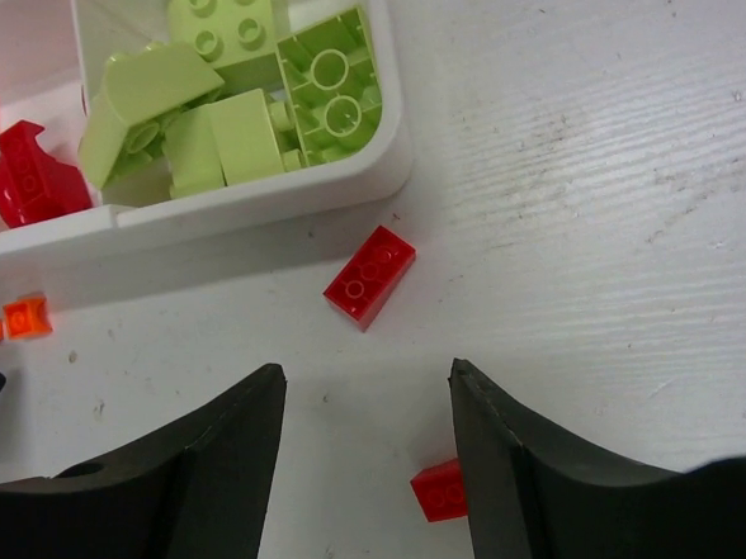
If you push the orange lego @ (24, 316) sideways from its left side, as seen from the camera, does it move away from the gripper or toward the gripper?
toward the gripper
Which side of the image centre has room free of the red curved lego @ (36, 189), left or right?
right
